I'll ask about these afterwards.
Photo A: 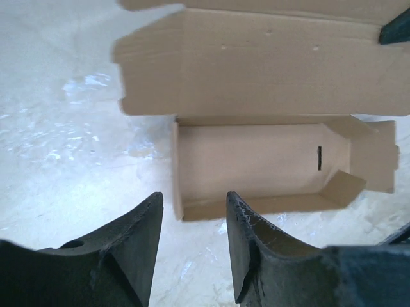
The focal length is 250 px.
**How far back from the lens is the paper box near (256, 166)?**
11.7 inches

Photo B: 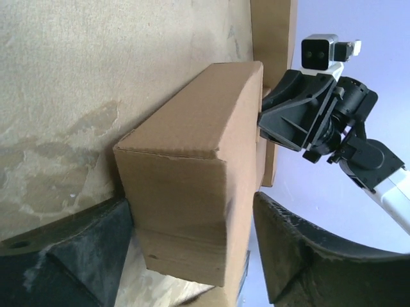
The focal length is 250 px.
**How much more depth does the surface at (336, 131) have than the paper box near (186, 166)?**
10.1 inches

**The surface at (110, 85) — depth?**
5.0 inches

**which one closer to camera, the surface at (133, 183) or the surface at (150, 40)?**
the surface at (133, 183)

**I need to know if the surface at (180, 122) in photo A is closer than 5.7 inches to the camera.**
no

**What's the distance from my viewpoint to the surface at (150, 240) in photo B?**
5.7 inches

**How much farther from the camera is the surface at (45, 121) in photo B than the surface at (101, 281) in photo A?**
1.4 inches

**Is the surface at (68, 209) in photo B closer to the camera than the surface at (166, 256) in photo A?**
yes

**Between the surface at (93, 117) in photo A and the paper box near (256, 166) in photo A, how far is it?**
7.3 inches

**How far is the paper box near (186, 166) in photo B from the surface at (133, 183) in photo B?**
1.4 inches

